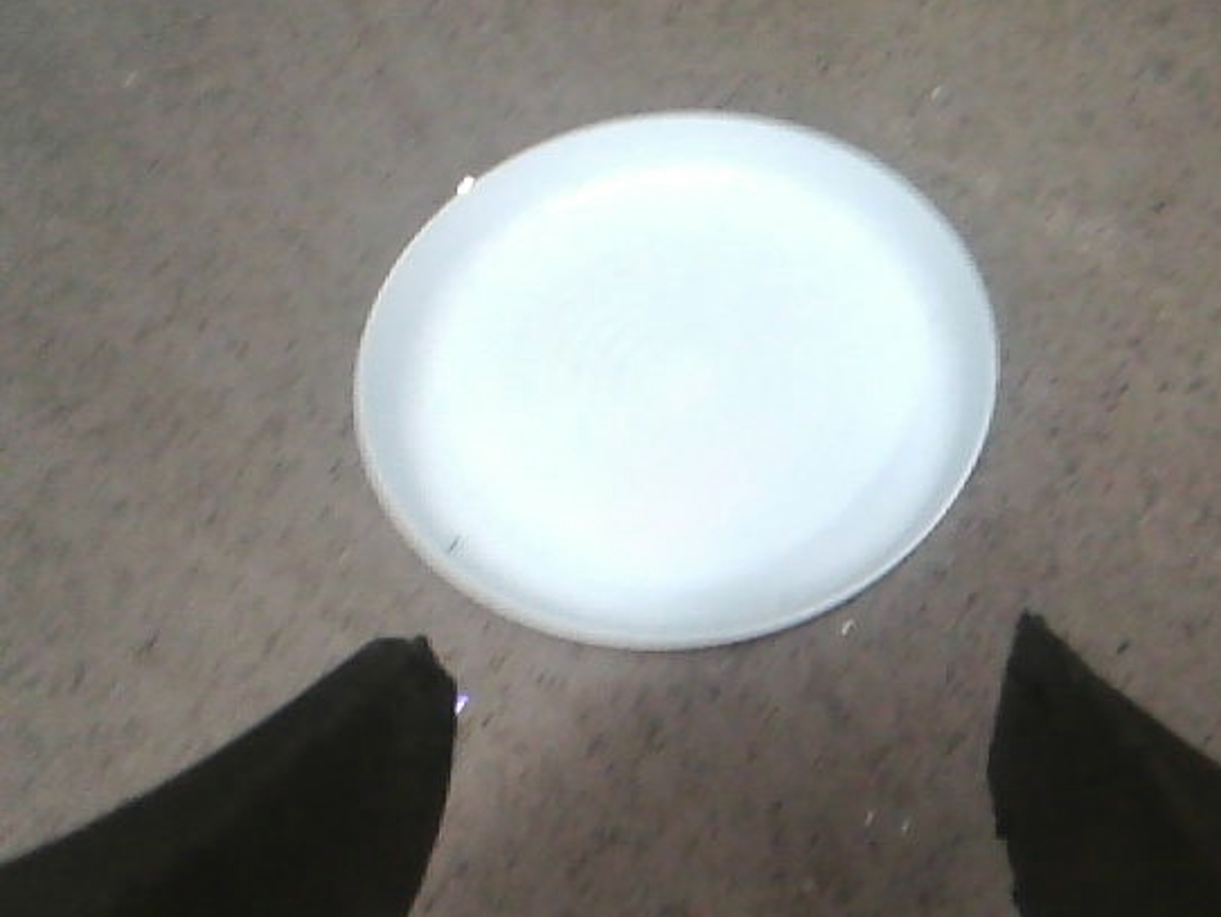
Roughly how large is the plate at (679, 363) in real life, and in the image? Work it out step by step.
True size ~ 18.3 cm
Edge pixels: (357, 380), (994, 380)
Size in the image = 994 - 357 = 637 px
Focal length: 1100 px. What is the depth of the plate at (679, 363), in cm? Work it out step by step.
Depth = focal length * true size / size in the image = 1100 * 18.3 / 637 = 31.6 cm
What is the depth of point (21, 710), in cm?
30.4
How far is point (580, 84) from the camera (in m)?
0.397
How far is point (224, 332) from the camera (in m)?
0.358
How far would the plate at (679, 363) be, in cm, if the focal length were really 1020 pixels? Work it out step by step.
Depth = focal length * true size / size in the image = 1020 * 18.3 / 637 = 29.3 cm
